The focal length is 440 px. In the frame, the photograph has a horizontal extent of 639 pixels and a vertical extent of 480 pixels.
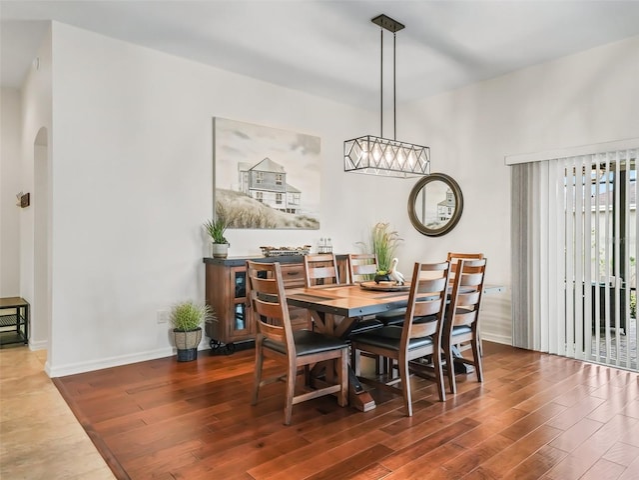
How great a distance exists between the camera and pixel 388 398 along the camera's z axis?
305cm

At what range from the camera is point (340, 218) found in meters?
5.71

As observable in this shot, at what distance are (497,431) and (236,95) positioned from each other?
393 cm

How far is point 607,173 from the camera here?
3.95 meters

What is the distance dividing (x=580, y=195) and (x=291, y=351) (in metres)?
3.19

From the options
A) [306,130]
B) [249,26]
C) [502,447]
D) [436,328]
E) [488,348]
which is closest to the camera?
[502,447]

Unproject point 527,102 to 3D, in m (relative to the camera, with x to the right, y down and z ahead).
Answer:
(2.18, -1.44, 4.57)

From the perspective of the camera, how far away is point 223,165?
14.9ft

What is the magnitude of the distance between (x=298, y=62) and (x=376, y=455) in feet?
12.0

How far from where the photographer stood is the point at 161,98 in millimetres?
4156

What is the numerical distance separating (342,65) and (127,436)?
3.79 m

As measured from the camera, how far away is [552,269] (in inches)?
170

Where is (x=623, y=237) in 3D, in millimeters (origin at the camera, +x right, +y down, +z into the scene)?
(2675, -22, 3838)

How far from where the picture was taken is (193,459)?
223 cm

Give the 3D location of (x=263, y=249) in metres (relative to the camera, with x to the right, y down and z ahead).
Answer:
(-0.60, 0.10, 4.62)

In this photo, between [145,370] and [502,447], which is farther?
[145,370]

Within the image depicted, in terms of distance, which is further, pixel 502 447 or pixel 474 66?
pixel 474 66

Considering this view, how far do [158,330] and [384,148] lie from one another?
105 inches

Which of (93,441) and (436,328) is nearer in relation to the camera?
(93,441)

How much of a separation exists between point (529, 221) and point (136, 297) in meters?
3.92

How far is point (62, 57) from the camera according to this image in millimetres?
3609

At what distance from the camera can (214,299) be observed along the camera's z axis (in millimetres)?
4305

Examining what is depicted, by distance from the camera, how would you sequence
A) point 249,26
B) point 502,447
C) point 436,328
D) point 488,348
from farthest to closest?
point 488,348
point 249,26
point 436,328
point 502,447
